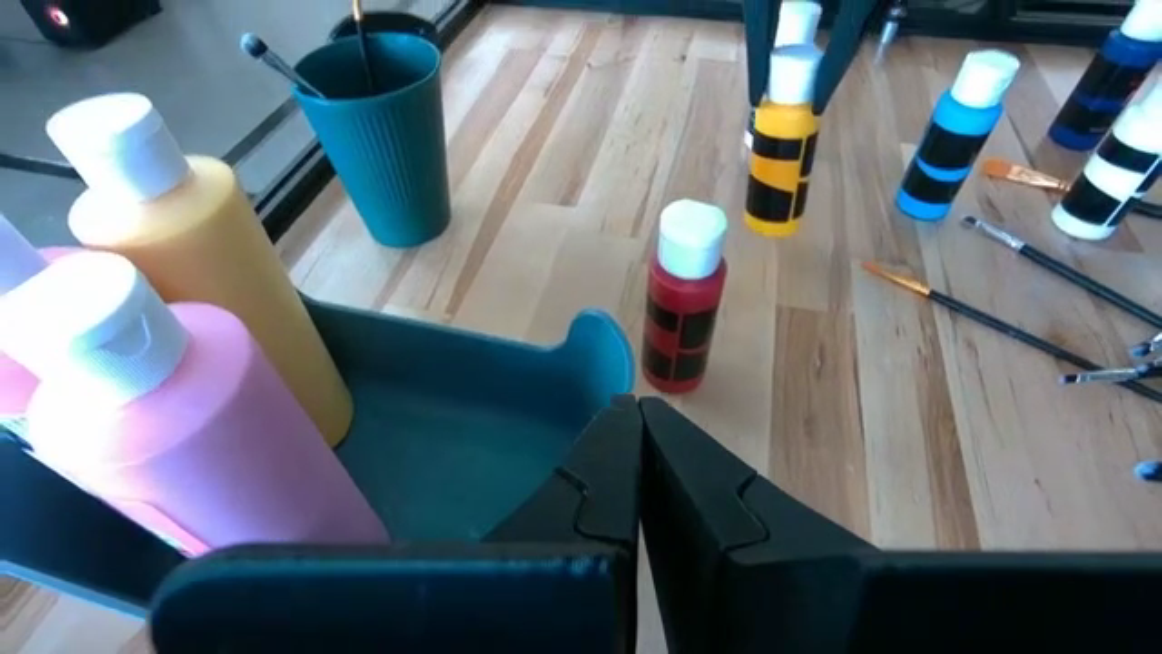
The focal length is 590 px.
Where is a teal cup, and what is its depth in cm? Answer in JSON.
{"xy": [376, 128], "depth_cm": 30.6}
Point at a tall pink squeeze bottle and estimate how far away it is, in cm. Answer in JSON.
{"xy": [171, 426], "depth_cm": 13.2}
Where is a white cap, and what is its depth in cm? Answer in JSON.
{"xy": [111, 135], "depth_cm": 16.3}
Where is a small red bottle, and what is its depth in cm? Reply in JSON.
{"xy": [687, 266], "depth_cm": 23.9}
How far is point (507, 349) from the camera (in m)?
0.259
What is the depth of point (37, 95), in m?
2.377
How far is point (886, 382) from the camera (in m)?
0.302
